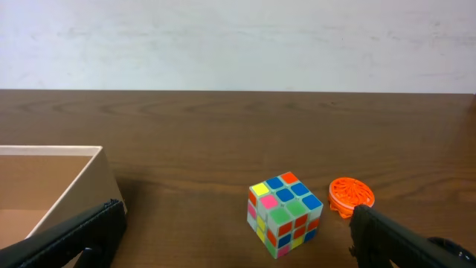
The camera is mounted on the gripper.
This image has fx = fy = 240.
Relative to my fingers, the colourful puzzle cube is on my right.
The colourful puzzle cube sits 9.2 inches from the camera.
